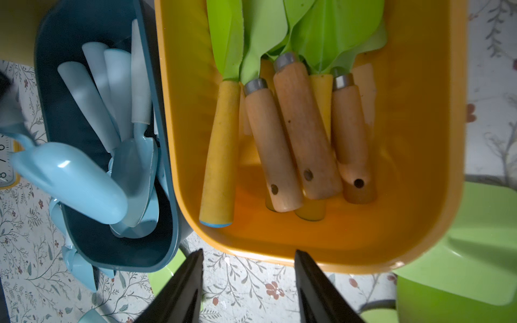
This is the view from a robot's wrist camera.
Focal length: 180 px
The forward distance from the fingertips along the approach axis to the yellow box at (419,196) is 0.016 metres.
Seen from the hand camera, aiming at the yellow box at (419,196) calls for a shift up.
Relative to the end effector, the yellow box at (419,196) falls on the right.
